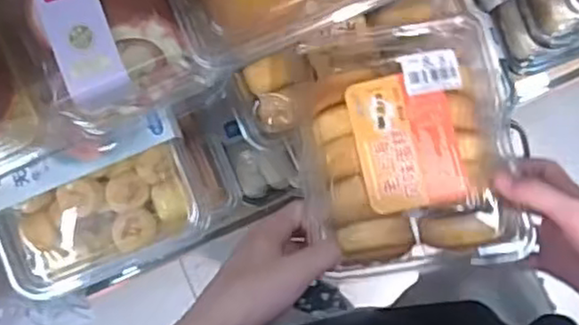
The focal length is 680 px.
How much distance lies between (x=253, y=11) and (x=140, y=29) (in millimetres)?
67

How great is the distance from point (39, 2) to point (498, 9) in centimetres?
49.0

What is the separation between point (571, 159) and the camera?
1.321 metres

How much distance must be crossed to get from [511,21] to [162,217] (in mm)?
422

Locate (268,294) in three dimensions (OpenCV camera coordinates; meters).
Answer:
(-0.013, 0.082, 0.426)

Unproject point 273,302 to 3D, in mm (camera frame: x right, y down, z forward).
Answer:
(-10, 87, 427)

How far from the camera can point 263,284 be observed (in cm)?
42.7

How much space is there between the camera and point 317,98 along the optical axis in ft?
1.681

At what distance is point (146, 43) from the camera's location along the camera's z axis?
1.351 feet

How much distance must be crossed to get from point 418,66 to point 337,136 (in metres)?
0.078

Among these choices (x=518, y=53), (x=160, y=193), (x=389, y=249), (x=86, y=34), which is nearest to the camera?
(x=86, y=34)

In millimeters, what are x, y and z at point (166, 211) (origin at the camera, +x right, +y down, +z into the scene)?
(-97, 39, 546)

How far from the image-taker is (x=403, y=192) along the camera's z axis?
1.559 ft

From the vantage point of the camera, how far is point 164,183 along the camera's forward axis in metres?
0.541

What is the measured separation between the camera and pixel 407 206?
1.559ft

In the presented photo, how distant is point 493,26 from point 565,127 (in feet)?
2.225

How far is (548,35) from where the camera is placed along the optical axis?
0.645 meters

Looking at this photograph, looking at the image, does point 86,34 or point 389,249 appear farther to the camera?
point 389,249

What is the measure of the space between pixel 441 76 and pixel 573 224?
0.137 metres

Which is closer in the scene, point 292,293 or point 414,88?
point 292,293

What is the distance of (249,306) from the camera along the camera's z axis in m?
0.421

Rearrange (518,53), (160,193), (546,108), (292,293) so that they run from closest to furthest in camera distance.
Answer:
1. (292,293)
2. (160,193)
3. (518,53)
4. (546,108)
